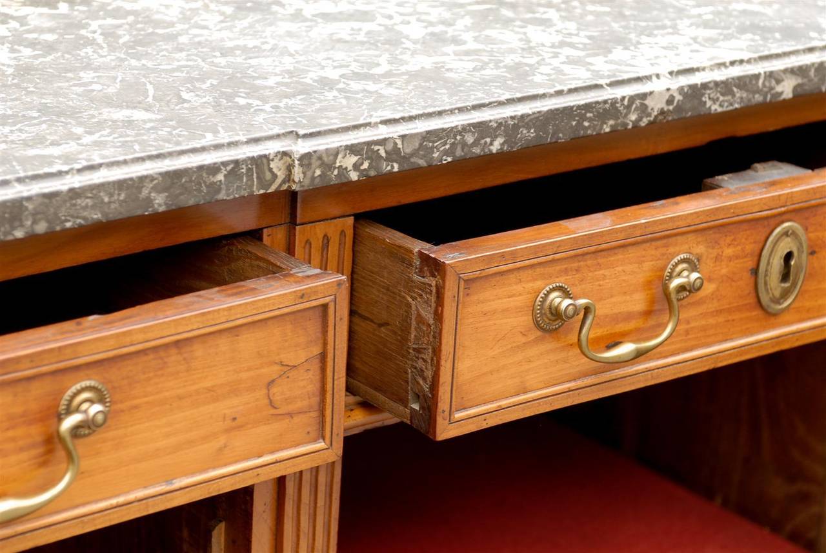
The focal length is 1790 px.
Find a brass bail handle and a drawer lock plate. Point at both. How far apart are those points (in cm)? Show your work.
Brass bail handle: at (621, 351), depth ≈ 95.7 cm
Drawer lock plate: at (782, 267), depth ≈ 103.1 cm
Difference across the image ≈ 11.1 cm
Depth difference = 103.1 - 95.7 = 7.4 cm
Straight-line distance = √(difference across the image² + depth difference²) = √(11.1² + 7.4²) = 13.3 cm
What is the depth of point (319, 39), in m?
1.04
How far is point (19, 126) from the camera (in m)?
0.86
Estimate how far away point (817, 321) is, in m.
1.07
